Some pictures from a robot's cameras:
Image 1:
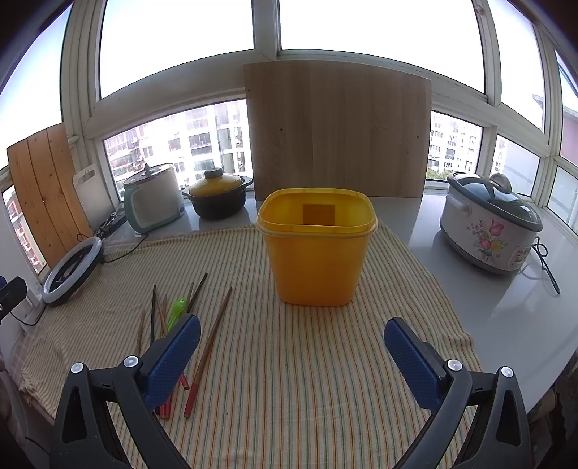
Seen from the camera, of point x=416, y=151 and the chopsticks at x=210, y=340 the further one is point x=416, y=151.
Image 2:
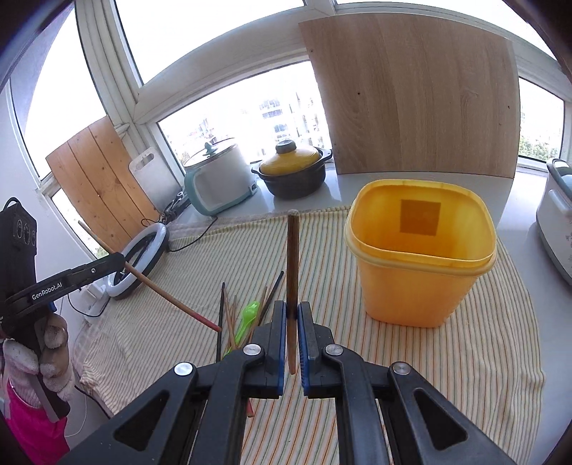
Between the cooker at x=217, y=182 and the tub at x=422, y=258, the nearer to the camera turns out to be the tub.
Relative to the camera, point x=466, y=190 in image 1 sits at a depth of 32.3 centimeters.
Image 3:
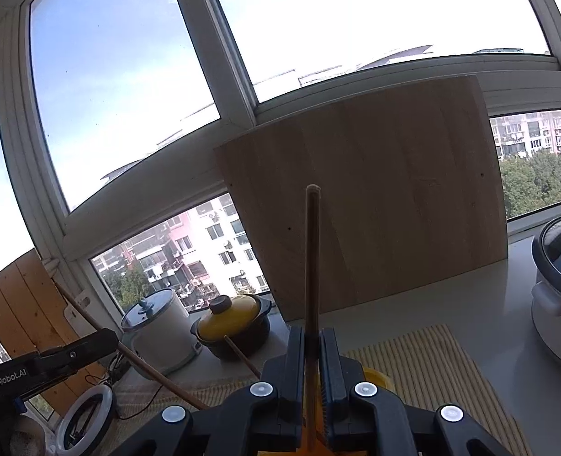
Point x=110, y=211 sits 65.2 centimeters from the camera.
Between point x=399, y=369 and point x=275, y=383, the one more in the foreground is point x=275, y=383.
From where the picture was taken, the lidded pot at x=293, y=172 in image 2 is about 46.0 centimeters away.
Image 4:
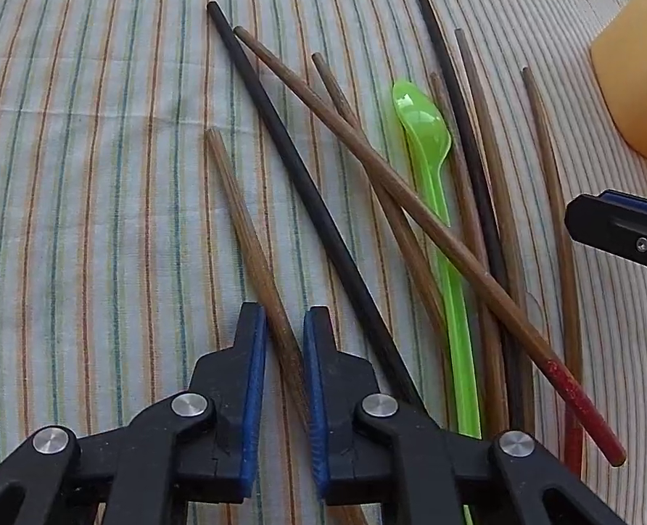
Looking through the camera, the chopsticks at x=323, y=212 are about 14.1 centimeters away.
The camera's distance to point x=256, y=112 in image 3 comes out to 56.8 centimeters.
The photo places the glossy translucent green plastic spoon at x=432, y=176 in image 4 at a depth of 15.4 centimeters.
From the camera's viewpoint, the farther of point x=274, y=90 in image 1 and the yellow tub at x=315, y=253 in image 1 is point x=274, y=90 in image 1.
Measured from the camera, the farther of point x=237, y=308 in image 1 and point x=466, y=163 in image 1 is point x=466, y=163 in image 1.
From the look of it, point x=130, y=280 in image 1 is 37.8 centimeters from the camera.
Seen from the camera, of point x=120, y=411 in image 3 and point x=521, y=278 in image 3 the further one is point x=120, y=411 in image 3.
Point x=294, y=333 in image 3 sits 11.2 centimeters from the camera.
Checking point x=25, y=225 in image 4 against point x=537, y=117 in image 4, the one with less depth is point x=25, y=225 in image 4.
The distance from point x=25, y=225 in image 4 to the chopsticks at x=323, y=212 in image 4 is 9.2 centimeters.
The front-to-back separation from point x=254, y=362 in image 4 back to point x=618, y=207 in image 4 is 4.3 centimeters.
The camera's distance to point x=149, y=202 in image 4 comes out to 12.5 centimeters.
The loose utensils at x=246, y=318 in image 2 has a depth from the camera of 30.5 centimeters.
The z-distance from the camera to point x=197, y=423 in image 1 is 18.2 centimeters.
